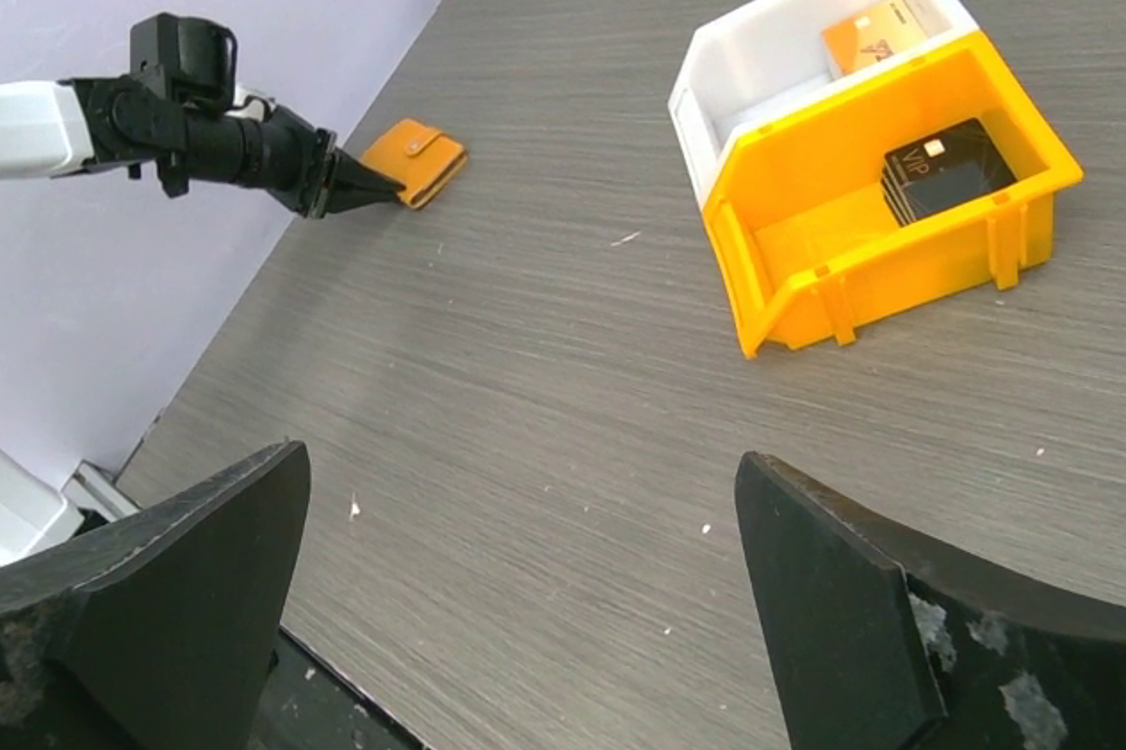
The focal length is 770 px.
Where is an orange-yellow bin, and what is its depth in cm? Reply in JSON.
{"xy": [827, 269], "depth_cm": 39.8}
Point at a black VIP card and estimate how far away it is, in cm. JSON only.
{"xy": [943, 171], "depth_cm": 44.3}
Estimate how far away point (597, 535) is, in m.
0.478
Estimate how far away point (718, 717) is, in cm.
39.5
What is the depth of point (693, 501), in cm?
45.7
